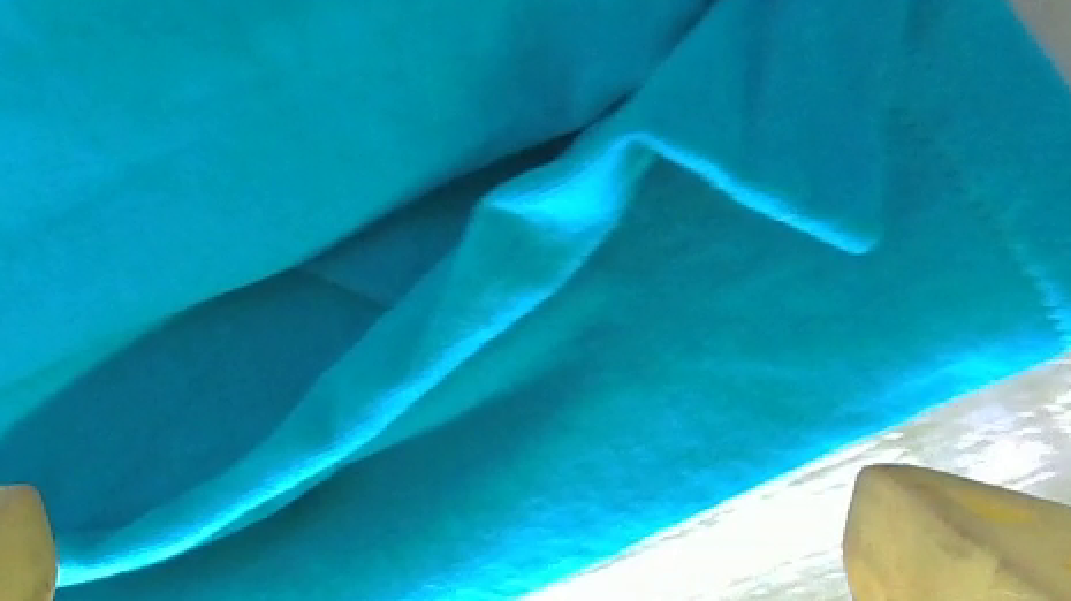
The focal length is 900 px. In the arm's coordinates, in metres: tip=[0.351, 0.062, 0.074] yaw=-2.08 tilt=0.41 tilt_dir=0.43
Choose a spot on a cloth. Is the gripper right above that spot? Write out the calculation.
Cloth: at (381, 109)
Going straight down, the gripper lands at: (559, 330)
Offset right in the image ≈ -0.027 m
Offset up in the image ≈ 0.036 m
Image right, in the arm's axes = (cos(yaw), sin(yaw)) = (cos(-2.08), sin(-2.08)) = (-0.487, -0.873)
Image up, in the arm's axes = (-sin(yaw), cos(yaw)) = (0.873, -0.487)
Move = offset right × image right + offset up × image up = -0.027 × (-0.487, -0.873) + 0.036 × (0.873, -0.487) = (0.045, 0.006) m
New position = tip + move = (0.351, 0.062) + (0.045, 0.006) = (0.396, 0.068) m
Length of the move = √(0.045² + 0.006²) = 0.045 m
Lined up (within 0.02 m)? 0.045 ≥ 0.02, so no
